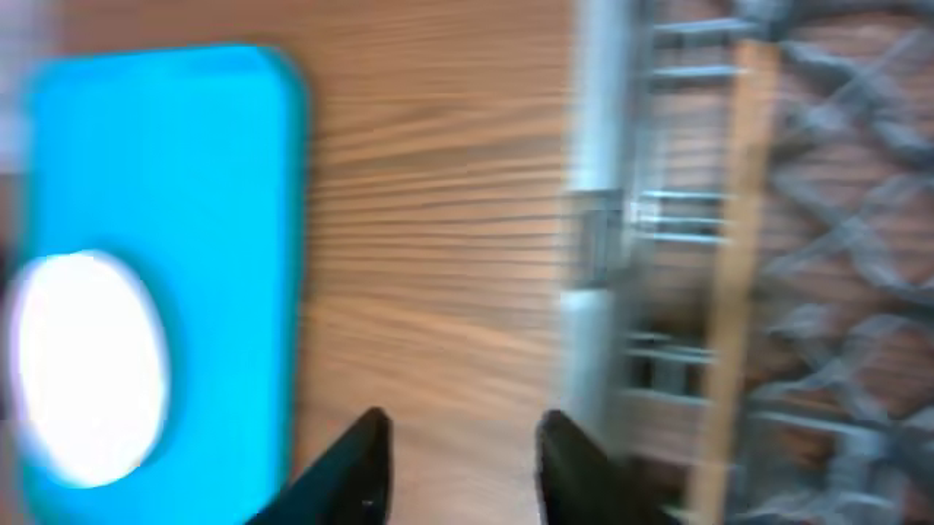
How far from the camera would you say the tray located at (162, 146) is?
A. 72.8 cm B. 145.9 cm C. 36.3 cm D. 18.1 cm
C. 36.3 cm
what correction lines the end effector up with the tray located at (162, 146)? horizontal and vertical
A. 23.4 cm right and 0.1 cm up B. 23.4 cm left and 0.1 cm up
B. 23.4 cm left and 0.1 cm up
